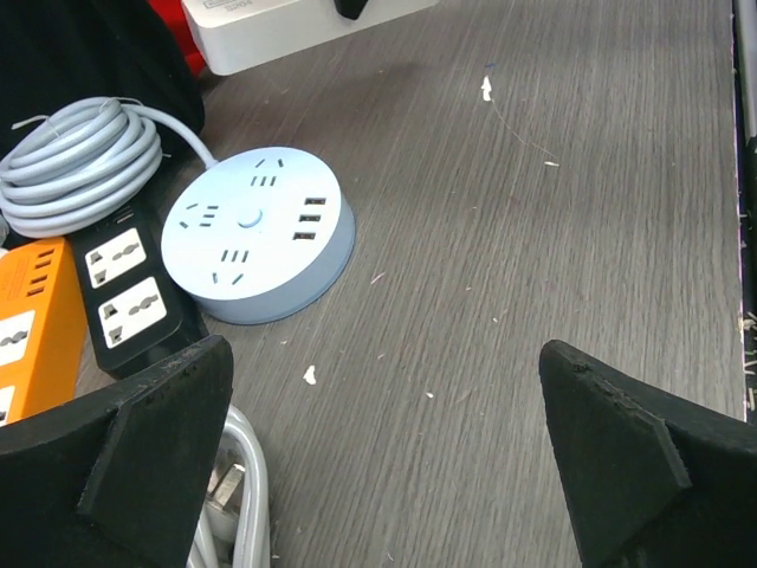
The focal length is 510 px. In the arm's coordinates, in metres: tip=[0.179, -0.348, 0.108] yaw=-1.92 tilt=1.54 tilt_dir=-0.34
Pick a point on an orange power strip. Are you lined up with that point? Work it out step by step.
Orange power strip: pixel (17, 375)
Spot straight below the gripper: (444, 457)
Error right in the picture ~ -0.216 m
Error up in the picture ~ 0.048 m
Picture right, in the arm's axes = (cos(yaw), sin(yaw)) = (cos(-1.92), sin(-1.92)) = (-0.342, -0.940)
Picture up, in the arm's axes = (-sin(yaw), cos(yaw)) = (0.940, -0.342)
Move = error right * picture right + error up * picture up = -0.216 * (-0.342, -0.940) + 0.048 * (0.940, -0.342) = (0.119, 0.187) m
Goal = tip + move = (0.179, -0.348) + (0.119, 0.187) = (0.298, -0.161) m
Distance to move = sqrt(0.119**2 + 0.187**2) = 0.222 m
Lined up (within 0.02 m)? 0.222 >= 0.02, so no
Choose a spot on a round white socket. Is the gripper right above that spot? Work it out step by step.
Round white socket: pixel (260, 230)
Spot straight below the gripper: (444, 457)
Error right in the picture ~ -0.089 m
Error up in the picture ~ 0.121 m
Picture right, in the arm's axes = (cos(yaw), sin(yaw)) = (cos(-1.92), sin(-1.92)) = (-0.342, -0.940)
Picture up, in the arm's axes = (-sin(yaw), cos(yaw)) = (0.940, -0.342)
Move = error right * picture right + error up * picture up = -0.089 * (-0.342, -0.940) + 0.121 * (0.940, -0.342) = (0.144, 0.042) m
Goal = tip + move = (0.179, -0.348) + (0.144, 0.042) = (0.323, -0.306) m
Distance to move = sqrt(0.144**2 + 0.042**2) = 0.150 m
Lined up (within 0.02 m)? 0.150 >= 0.02, so no
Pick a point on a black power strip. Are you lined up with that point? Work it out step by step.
Black power strip: pixel (146, 322)
Spot straight below the gripper: (444, 457)
Error right in the picture ~ -0.146 m
Error up in the picture ~ 0.069 m
Picture right, in the arm's axes = (cos(yaw), sin(yaw)) = (cos(-1.92), sin(-1.92)) = (-0.342, -0.940)
Picture up, in the arm's axes = (-sin(yaw), cos(yaw)) = (0.940, -0.342)
Move = error right * picture right + error up * picture up = -0.146 * (-0.342, -0.940) + 0.069 * (0.940, -0.342) = (0.115, 0.114) m
Goal = tip + move = (0.179, -0.348) + (0.115, 0.114) = (0.294, -0.234) m
Distance to move = sqrt(0.115**2 + 0.114**2) = 0.162 m
Lined up (within 0.02 m)? 0.162 >= 0.02, so no
